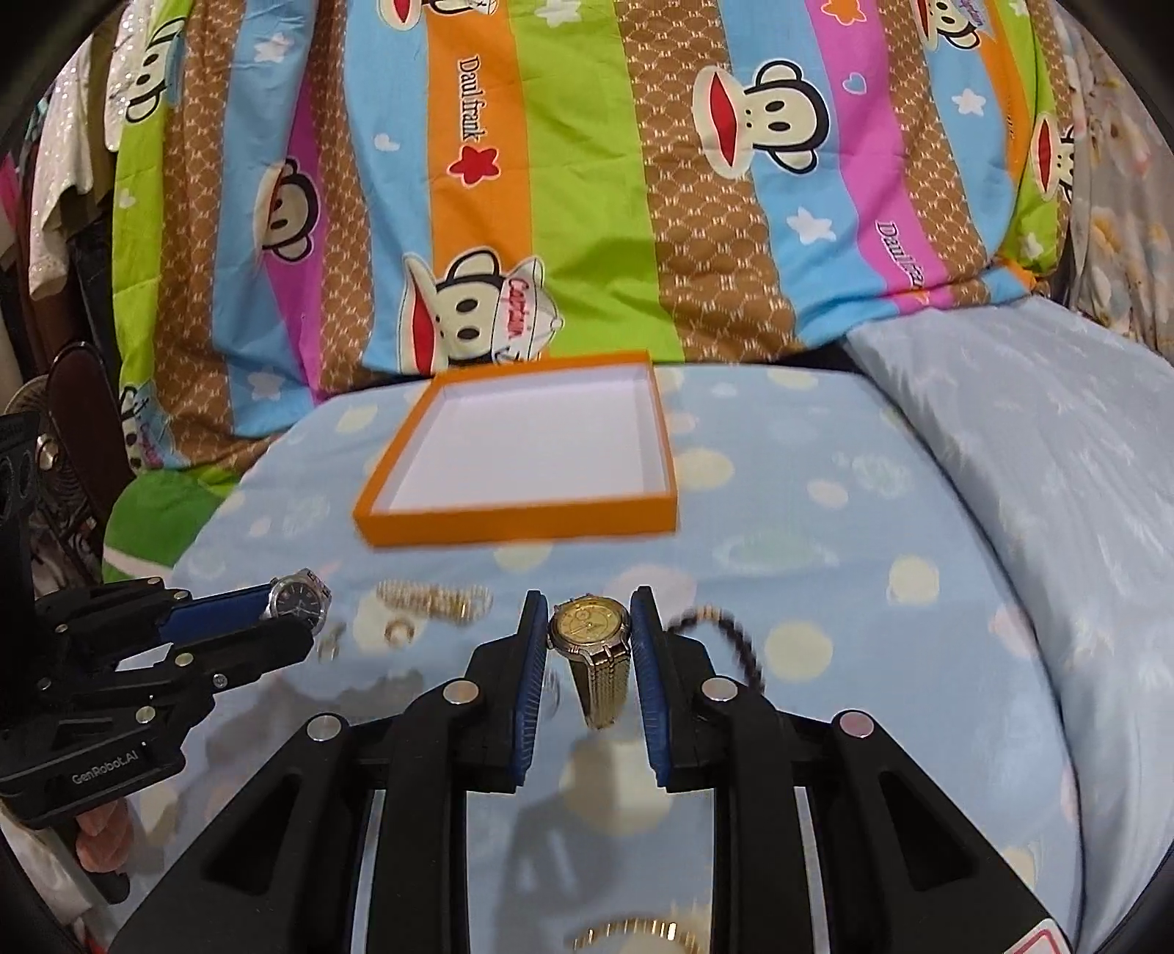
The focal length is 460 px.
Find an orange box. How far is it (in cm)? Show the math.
Location: (556, 448)
Endpoints: (380, 457), (668, 441)
Span in pixels = sqrt((668 - 380)**2 + (457 - 441)**2) = 288 px
Physical span ~ 21.7 cm
Depth = focal length * physical span / span in pixels = 460 * 21.7 / 288 = 34.7 cm
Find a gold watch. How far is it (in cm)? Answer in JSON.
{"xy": [588, 627], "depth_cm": 11.7}
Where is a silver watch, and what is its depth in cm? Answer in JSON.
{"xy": [299, 594], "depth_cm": 14.3}
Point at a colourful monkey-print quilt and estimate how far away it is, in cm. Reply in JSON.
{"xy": [356, 190], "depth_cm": 48.7}
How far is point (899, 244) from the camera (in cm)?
43.4
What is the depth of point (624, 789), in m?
0.159
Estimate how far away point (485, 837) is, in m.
0.147
